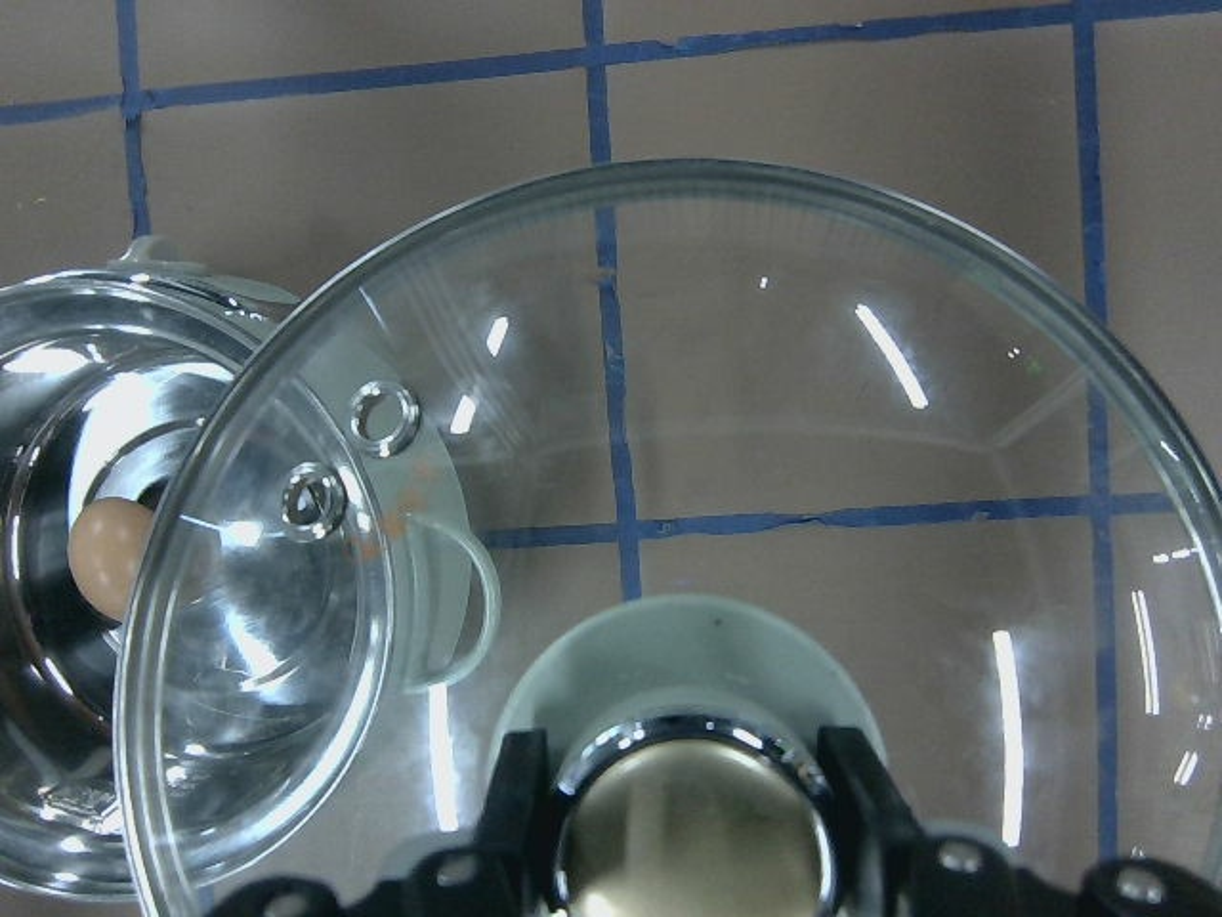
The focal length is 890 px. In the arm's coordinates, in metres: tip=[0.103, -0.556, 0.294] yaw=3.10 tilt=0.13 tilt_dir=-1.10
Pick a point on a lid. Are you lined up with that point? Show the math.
Lid: at (766, 400)
Going straight down, the gripper lands at: (680, 778)
Gap right in the image: about 0.045 m
Gap up in the image: about 0.087 m
Image right, in the arm's axes = (cos(yaw), sin(yaw)) = (cos(3.10), sin(3.10)) = (-0.999, 0.042)
Image up, in the arm's axes = (-sin(yaw), cos(yaw)) = (-0.042, -0.999)
Move = gap right * image right + gap up * image up = 0.045 * (-0.999, 0.042) + 0.087 * (-0.042, -0.999) = (-0.049, -0.085) m
Target = tip + move = (0.103, -0.556) + (-0.049, -0.085) = (0.054, -0.641) m
Length of the move = sqrt((-0.049)^2 + (-0.085)^2) = 0.098 m
Lined up (within 0.02 m)? 0.098 >= 0.02, so no
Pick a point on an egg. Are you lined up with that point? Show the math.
Egg: at (107, 535)
Going straight down, the gripper lands at: (680, 778)
Gap right in the image: about -0.250 m
Gap up in the image: about 0.030 m
Image right, in the arm's axes = (cos(yaw), sin(yaw)) = (cos(3.10), sin(3.10)) = (-0.999, 0.042)
Image up, in the arm's axes = (-sin(yaw), cos(yaw)) = (-0.042, -0.999)
Move = gap right * image right + gap up * image up = -0.250 * (-0.999, 0.042) + 0.030 * (-0.042, -0.999) = (0.248, -0.040) m
Target = tip + move = (0.103, -0.556) + (0.248, -0.040) = (0.351, -0.596) m
Length of the move = sqrt(0.248^2 + (-0.040)^2) = 0.251 m
Lined up (within 0.02 m)? 0.251 >= 0.02, so no
